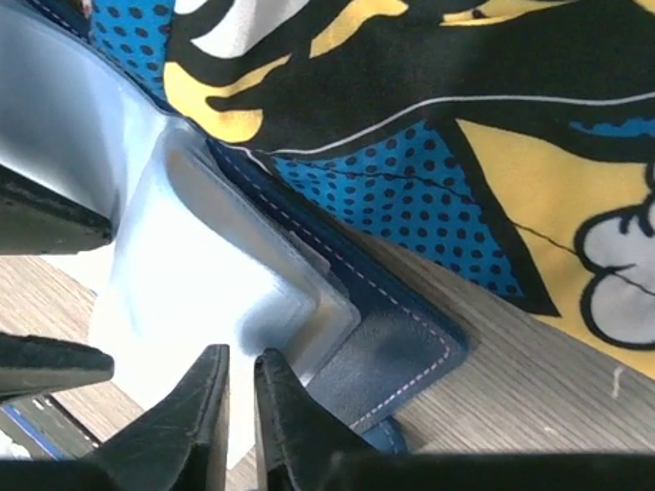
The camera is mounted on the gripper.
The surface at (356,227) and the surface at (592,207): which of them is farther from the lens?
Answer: The surface at (356,227)
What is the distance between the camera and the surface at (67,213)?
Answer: 16.3 centimetres
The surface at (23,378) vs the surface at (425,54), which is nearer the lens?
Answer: The surface at (425,54)
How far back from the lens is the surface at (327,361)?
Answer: 14.9 centimetres
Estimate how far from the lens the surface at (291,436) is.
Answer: 8.7 centimetres
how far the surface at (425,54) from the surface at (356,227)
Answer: 3.8 centimetres
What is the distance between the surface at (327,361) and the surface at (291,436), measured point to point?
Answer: 6.2 centimetres
